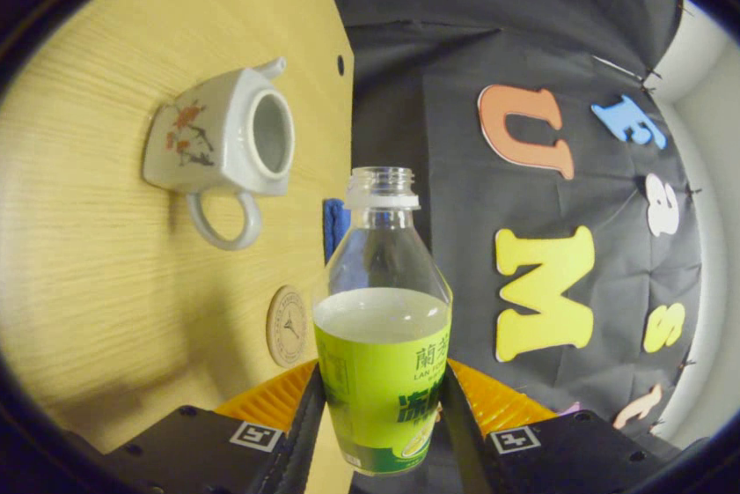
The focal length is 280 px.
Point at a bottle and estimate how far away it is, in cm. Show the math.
Position in the image: (384, 299)
Opposite edges: (314, 321), (450, 321)
Span in the image = 450 - 314 = 136 px
Actual span ≈ 5.2 cm
Depth = focal length · actual span / span in the image = 280 · 5.2 / 136 = 10.7 cm
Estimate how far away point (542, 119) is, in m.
0.752
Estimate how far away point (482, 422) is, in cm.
7.5
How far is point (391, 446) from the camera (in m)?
0.101
